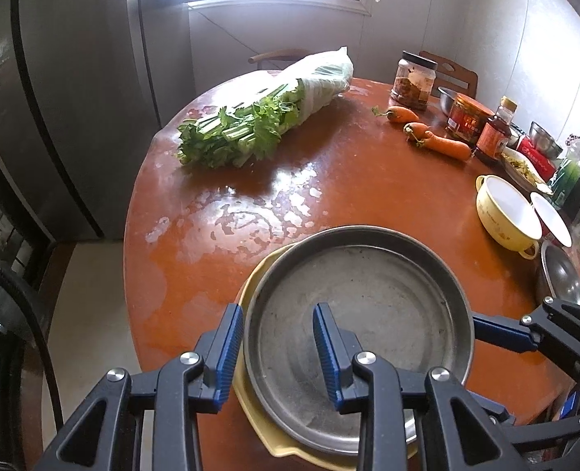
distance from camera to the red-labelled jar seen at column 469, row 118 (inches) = 15.1
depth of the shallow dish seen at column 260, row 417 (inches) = 3.9
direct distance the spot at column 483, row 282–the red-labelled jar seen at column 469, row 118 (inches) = 15.1
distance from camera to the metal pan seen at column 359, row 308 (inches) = 5.6
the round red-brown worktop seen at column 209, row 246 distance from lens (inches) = 8.2
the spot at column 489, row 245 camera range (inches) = 9.5
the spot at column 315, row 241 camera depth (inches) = 6.1
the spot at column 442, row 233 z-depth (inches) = 9.6
